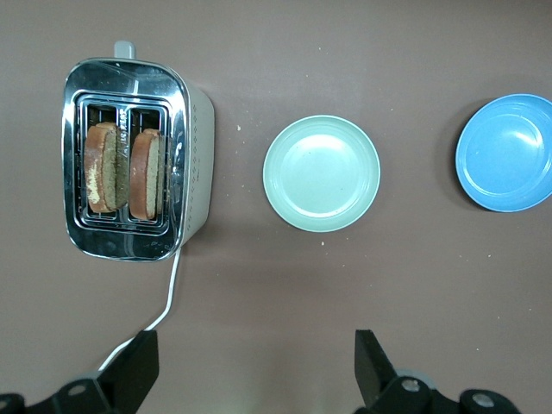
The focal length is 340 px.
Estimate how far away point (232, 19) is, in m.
0.54
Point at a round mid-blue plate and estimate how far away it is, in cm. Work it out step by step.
Pixel: (504, 144)
Edge pixels: (503, 97), (503, 211)
Span in pixels = 211 − 97 = 114 px
True span ≈ 19.5 cm
Depth = focal length × true span ÷ span in pixels = 340 × 19.5 ÷ 114 = 58.2 cm
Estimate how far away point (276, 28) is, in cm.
54.6
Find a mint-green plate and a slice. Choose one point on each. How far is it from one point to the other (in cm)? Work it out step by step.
Mint-green plate: pixel (321, 172), depth ≈ 58.2 cm
Slice: pixel (144, 157), depth ≈ 36.9 cm
Offset across the image ≈ 22.3 cm
Depth offset = 58.2 − 36.9 = 21.3 cm
Total distance = √(offset across the image² + depth offset²) = √(22.3² + 21.3²) = 30.8 cm
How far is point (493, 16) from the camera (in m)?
0.54
